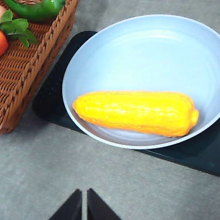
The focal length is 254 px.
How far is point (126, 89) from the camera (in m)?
0.328
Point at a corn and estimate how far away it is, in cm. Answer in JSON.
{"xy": [135, 113], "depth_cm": 26.4}
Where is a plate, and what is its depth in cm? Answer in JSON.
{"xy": [152, 39], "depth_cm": 34.7}
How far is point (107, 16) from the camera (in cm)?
41.4
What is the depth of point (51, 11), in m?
0.373
